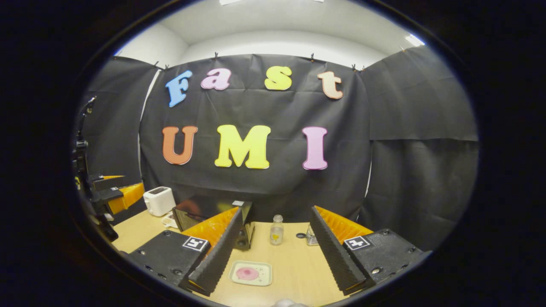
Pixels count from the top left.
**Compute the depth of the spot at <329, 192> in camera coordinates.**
844 mm

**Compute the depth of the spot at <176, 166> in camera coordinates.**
732 mm

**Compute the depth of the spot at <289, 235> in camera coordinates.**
606 mm

